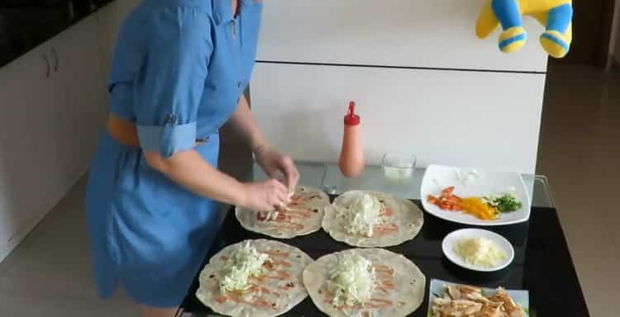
**How far back from the lens is the tortilla located at [392, 224]?
1: 5.4 metres
2: 2.5 metres**
2

**size check: the white bowl located at [476, 234] or the red squeeze bottle located at [351, 145], which wins?
1: the red squeeze bottle
2: the white bowl**
1

**Jaw opening for the shredded cabbage located at [351, 280]? No need to be exact.**
0.1 metres

**Is the rolled-up sleeve located at [173, 80] or is the red squeeze bottle located at [351, 145] the farther one from the camera?
1: the red squeeze bottle
2: the rolled-up sleeve**
1

**What's the biggest dimension of the rolled-up sleeve located at [173, 80]?
1: 0.5 metres
2: 0.7 metres
3: 0.3 metres**
3

**how long is the tortilla located at [392, 224] actually, not in the image
No need to be exact.**
0.2 metres

**Compute the depth of the white plate located at [474, 189] in camera coordinates.
1: 0.3 metres
2: 1.3 metres
3: 0.6 metres
4: 2.6 metres**
4

